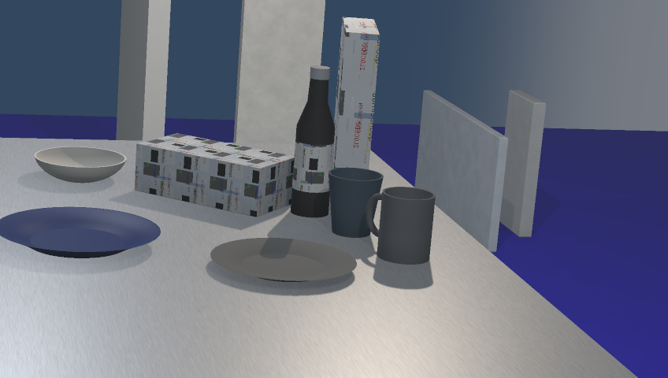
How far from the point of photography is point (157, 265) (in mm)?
1964

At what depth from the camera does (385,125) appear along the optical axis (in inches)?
276.62

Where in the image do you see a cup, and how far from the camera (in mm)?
(352, 199), 2150 mm

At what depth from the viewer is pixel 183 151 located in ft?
7.54

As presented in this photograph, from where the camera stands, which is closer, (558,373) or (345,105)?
(558,373)

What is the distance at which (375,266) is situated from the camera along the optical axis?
2038 mm

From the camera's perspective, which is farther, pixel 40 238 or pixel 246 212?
pixel 246 212

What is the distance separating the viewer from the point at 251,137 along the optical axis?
17.814 ft

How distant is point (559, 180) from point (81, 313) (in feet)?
15.03

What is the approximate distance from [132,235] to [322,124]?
1.174 feet

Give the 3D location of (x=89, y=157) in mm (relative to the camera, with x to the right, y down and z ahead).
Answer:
(-411, -54, 2455)

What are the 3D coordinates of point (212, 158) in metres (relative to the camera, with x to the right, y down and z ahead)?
(-0.188, -0.047, 2.264)

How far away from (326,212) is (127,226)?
1.117ft

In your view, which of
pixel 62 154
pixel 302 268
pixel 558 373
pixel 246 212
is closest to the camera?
pixel 558 373

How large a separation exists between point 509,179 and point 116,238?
3.39 meters

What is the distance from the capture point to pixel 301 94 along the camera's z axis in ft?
17.83

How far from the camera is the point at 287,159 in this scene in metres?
2.30

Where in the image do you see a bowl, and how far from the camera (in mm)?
(79,157), 2453 mm

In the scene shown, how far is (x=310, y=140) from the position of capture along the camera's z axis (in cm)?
223.8
